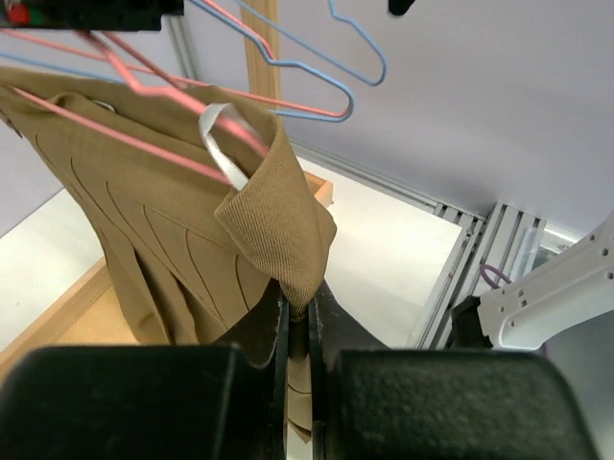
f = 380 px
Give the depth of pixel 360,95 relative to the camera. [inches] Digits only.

26.8

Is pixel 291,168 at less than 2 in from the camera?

no

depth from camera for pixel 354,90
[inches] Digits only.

26.8

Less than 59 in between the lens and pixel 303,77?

yes

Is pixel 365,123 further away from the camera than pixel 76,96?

yes

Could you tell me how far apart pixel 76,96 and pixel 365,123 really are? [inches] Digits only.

23.1

